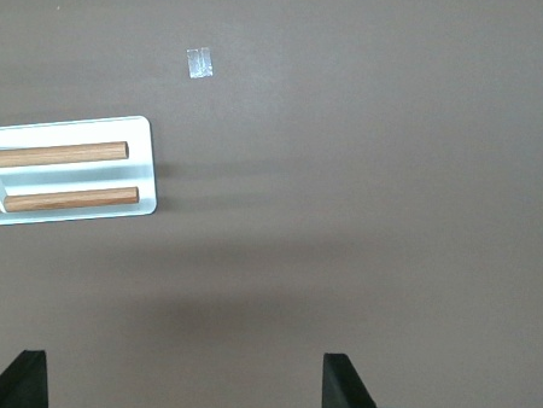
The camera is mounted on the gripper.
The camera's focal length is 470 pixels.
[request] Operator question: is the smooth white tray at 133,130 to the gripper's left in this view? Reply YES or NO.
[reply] YES
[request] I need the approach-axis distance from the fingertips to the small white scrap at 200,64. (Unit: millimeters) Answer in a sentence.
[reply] To be level with the small white scrap at 200,64, the gripper must still advance 348 millimeters.
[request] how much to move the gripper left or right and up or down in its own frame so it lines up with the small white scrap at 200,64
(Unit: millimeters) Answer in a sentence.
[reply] To center the small white scrap at 200,64 on the tool axis, the gripper moves 7 millimeters to the left and 160 millimeters up.
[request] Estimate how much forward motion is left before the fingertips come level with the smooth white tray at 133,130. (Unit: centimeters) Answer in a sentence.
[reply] The remaining forward travel before the fingers are even with the smooth white tray at 133,130 is 34.5 centimeters.
